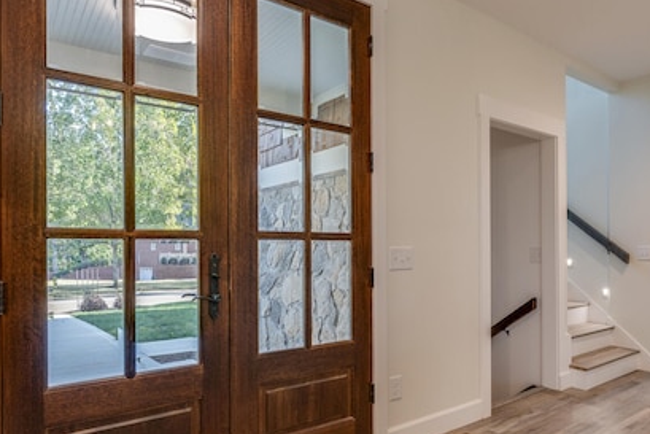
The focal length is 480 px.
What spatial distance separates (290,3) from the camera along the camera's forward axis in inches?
96.4

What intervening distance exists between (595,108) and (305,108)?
150 inches

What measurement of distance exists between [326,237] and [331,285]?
250 millimetres

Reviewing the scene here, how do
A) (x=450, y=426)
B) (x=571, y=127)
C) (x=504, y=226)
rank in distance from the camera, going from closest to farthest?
(x=450, y=426)
(x=504, y=226)
(x=571, y=127)

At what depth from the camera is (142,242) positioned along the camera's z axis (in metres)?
1.99

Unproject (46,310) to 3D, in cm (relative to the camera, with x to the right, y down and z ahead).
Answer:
(-97, 34, 183)

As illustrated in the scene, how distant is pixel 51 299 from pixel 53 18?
101cm

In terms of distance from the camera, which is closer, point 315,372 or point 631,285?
point 315,372

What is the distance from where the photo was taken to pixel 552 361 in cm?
358

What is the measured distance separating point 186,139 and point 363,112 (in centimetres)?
95

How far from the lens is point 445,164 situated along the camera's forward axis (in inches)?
116

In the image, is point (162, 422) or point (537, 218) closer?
point (162, 422)

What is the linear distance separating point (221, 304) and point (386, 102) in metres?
1.42

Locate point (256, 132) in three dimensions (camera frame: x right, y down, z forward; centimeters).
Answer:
(-29, -37, 228)

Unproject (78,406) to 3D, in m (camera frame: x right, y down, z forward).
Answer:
(-0.89, 0.70, 1.84)

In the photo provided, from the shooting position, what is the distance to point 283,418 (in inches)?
89.0

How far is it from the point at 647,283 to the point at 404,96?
3159 millimetres

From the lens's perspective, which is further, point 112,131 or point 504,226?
point 504,226

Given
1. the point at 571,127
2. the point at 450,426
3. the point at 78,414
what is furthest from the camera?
the point at 571,127

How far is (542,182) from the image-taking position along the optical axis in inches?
147

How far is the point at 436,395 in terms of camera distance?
280 cm

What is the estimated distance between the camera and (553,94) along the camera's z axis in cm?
371

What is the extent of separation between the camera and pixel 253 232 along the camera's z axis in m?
2.23
